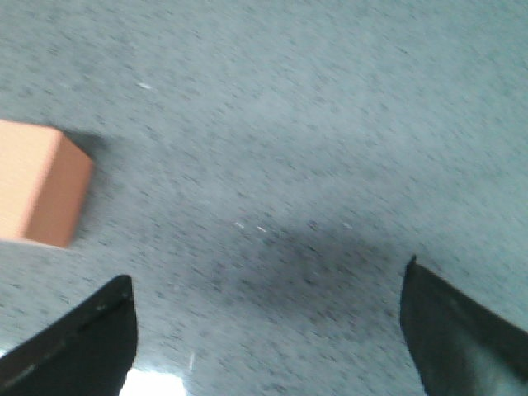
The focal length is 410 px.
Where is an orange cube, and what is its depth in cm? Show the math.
Location: (38, 193)
Edge pixels: (33, 241), (49, 126)
Size in pixels = sqrt((49 - 33)^2 + (241 - 126)^2) = 116 px
Physical size: about 6.0 cm
Depth = focal length * physical size / size in pixels = 410 * 6.0 / 116 = 21.2 cm
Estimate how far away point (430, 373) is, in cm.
10.0
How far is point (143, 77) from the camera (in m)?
0.290
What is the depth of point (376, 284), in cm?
27.7
